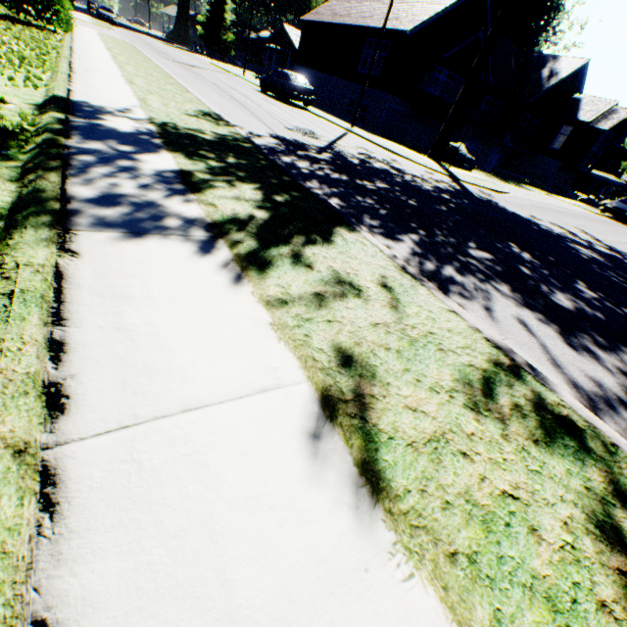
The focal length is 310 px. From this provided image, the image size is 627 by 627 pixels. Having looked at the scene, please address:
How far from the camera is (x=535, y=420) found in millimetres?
2141

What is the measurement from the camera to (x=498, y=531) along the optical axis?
1438 millimetres

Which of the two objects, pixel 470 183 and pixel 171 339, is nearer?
pixel 171 339

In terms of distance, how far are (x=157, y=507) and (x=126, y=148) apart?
15.0 feet

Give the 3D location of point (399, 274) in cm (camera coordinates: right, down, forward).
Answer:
(94, -42, 344)

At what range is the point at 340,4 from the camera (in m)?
29.0

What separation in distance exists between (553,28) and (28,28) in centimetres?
5769

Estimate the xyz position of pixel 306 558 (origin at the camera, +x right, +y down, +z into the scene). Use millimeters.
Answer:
(-27, 899, 1148)

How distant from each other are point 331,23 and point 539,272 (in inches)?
1265

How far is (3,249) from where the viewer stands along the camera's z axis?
6.72 ft

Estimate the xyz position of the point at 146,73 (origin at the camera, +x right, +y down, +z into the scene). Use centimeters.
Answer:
(-571, -819, 1072)

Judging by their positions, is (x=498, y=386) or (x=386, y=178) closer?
(x=498, y=386)

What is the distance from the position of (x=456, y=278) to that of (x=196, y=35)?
332 feet

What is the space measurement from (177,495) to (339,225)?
359cm

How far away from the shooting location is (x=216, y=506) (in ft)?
3.92

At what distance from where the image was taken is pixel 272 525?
3.94 feet

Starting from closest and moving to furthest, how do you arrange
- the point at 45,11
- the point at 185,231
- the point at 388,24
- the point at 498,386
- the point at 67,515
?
1. the point at 67,515
2. the point at 498,386
3. the point at 185,231
4. the point at 45,11
5. the point at 388,24

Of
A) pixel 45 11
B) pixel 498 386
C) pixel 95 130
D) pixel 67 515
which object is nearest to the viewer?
pixel 67 515

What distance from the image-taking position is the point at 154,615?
93 cm

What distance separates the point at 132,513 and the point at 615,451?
289 centimetres

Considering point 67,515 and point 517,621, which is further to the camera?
point 517,621

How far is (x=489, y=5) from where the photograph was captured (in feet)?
72.8

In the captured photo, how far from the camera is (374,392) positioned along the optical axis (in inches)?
75.2
